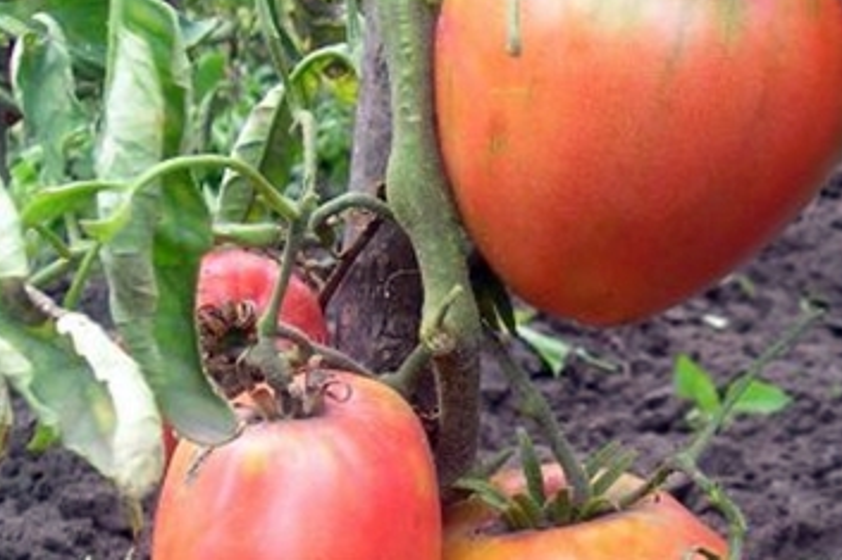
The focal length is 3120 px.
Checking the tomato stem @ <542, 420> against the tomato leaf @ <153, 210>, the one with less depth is the tomato leaf.
